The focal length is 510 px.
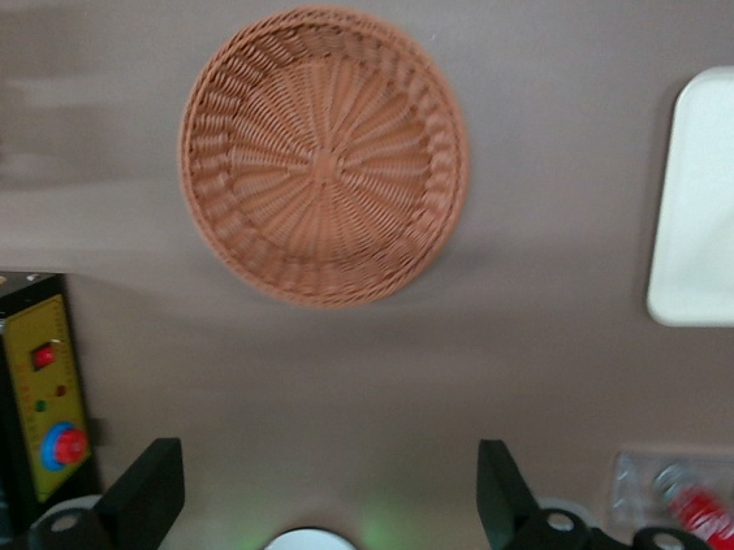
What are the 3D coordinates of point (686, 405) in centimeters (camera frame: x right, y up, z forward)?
(38.4, -15.7, 59.6)

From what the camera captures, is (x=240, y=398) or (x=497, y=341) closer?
(x=497, y=341)

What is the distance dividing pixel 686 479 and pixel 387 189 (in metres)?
0.51

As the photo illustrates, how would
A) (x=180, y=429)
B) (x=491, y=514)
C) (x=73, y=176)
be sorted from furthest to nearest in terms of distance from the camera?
(x=180, y=429) > (x=73, y=176) > (x=491, y=514)

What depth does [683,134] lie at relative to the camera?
0.51 m

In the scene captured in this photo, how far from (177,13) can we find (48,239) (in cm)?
30.9

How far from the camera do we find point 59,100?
1.860ft

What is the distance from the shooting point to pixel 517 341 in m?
0.59

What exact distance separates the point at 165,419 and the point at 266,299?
0.23m

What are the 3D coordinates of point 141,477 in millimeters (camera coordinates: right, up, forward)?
(-55, -50, 122)

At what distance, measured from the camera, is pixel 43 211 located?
0.60m

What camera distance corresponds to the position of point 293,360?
0.63m

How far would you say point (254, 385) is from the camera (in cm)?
64.2

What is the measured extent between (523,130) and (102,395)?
0.62m

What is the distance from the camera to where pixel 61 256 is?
61.8cm

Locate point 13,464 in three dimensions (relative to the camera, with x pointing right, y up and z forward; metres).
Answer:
(-0.389, -0.209, 0.551)

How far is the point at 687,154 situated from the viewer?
51.8 centimetres

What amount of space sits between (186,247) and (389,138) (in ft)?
0.89

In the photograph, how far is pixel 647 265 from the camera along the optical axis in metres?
0.56

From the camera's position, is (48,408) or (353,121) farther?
(48,408)

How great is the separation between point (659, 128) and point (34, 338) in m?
0.71

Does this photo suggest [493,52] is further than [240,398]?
No

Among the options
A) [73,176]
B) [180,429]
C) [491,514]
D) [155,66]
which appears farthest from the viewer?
[180,429]
